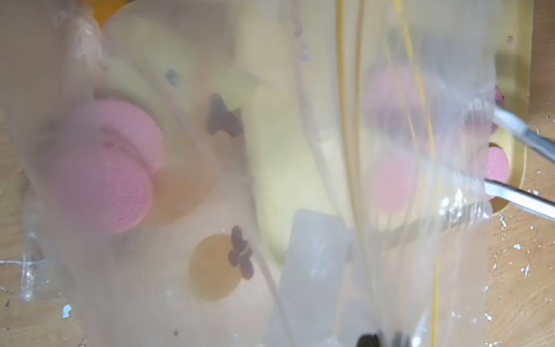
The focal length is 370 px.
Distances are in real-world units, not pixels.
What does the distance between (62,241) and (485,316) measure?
327mm

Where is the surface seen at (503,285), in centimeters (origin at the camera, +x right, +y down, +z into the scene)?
(21.5, 10.2, 31.8)

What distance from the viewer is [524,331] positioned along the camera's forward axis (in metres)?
0.34

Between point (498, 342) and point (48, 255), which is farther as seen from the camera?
point (498, 342)

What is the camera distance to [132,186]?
20.3cm

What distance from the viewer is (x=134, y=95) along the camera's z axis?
0.20 metres

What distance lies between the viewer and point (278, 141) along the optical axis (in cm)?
21.3

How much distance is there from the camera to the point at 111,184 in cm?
20.0

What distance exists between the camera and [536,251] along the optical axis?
320mm

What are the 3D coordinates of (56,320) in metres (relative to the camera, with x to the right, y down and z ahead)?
(-0.106, 0.068, 0.228)

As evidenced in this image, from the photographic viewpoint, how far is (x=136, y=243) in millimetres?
217

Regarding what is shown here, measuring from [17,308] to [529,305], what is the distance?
39.8 centimetres

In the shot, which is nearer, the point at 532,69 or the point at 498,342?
the point at 532,69

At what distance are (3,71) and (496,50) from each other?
29.2 cm

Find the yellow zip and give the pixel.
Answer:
[343, 40]

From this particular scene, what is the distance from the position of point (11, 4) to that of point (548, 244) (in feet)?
1.40

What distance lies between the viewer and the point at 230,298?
22.8 centimetres
